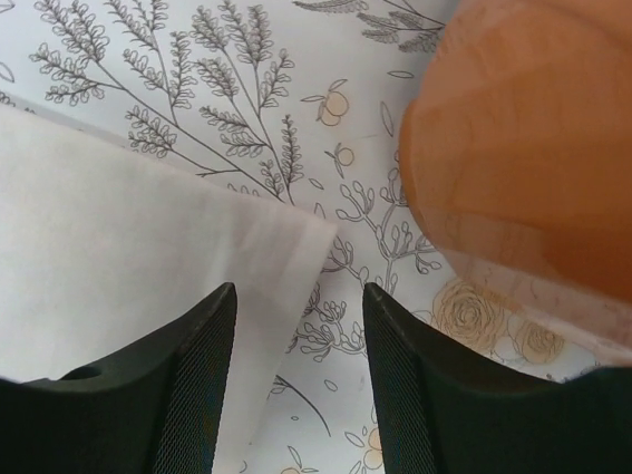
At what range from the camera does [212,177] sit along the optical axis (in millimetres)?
160

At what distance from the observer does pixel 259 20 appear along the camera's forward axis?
0.159m

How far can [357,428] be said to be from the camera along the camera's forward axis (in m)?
0.186

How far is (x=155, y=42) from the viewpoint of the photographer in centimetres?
15.0

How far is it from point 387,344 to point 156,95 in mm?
115

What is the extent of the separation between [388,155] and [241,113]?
60mm

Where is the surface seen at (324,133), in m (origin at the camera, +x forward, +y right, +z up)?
(0.169, 0.003, 0.040)

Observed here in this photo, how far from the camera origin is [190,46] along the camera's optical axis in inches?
6.03

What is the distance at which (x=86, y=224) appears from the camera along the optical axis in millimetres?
150

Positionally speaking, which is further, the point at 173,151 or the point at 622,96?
the point at 173,151

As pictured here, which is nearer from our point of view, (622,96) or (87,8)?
(622,96)

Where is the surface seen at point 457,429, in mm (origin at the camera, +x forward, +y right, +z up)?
(59, 19, -26)

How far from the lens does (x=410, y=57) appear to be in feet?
0.575

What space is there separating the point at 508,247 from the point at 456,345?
32 mm

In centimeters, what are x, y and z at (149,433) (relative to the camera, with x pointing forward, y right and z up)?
(6.7, -2.6, -3.1)

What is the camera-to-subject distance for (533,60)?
91 mm

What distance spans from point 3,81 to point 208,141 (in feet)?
0.224

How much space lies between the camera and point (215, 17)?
154 millimetres

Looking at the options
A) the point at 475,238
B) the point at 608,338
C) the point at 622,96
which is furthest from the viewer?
the point at 475,238

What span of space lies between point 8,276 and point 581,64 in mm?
172

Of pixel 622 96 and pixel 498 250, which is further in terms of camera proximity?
pixel 498 250

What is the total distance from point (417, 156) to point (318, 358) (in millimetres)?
89

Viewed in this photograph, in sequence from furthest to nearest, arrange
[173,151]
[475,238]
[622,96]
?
[173,151] → [475,238] → [622,96]
